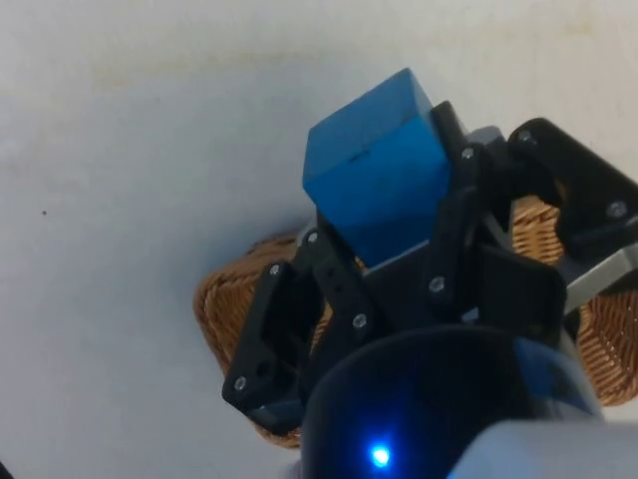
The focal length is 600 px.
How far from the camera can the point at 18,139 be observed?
394 millimetres

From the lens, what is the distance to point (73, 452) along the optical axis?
1.902ft

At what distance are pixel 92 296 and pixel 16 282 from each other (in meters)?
0.055

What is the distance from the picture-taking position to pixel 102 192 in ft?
1.364

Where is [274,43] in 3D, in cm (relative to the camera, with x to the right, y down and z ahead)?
(-2.7, -12.1, 35.7)

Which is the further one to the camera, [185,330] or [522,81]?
[185,330]

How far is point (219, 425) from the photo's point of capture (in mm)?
558

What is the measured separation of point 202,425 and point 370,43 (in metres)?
0.372

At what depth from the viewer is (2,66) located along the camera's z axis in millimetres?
366

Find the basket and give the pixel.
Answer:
(221, 304)

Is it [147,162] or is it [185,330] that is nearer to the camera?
[147,162]

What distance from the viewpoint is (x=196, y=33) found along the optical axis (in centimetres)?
35.4

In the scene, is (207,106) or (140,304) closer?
(207,106)

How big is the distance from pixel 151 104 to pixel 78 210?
10.0cm

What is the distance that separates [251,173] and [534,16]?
196 millimetres

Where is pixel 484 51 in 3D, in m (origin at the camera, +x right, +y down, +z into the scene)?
(0.096, -0.117, 0.360)

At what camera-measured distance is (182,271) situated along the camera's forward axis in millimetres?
455

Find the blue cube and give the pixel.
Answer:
(378, 173)

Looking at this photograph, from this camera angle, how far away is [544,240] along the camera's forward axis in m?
0.411
